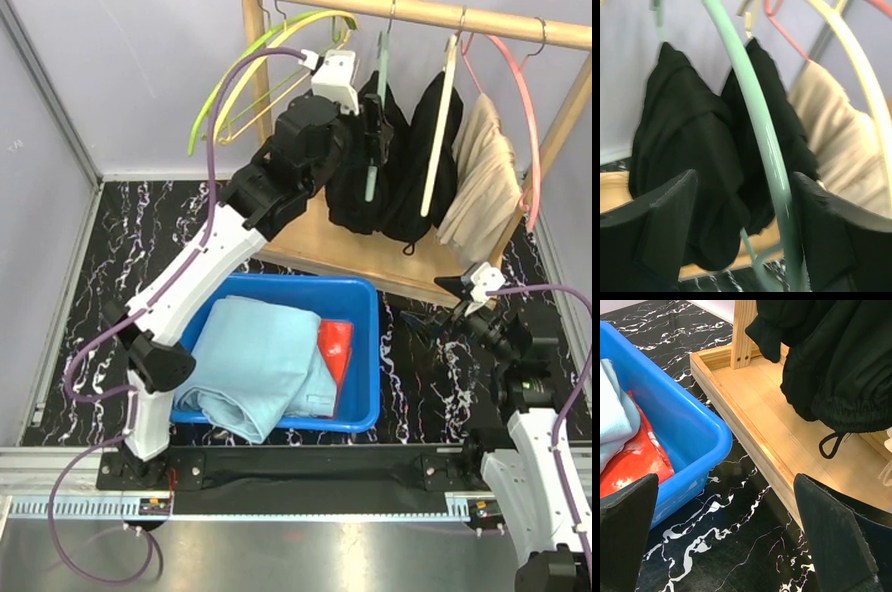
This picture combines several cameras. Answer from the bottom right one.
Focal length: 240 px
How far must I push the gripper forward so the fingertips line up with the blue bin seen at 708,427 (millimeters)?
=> approximately 138mm
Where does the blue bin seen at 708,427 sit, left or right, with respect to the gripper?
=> left
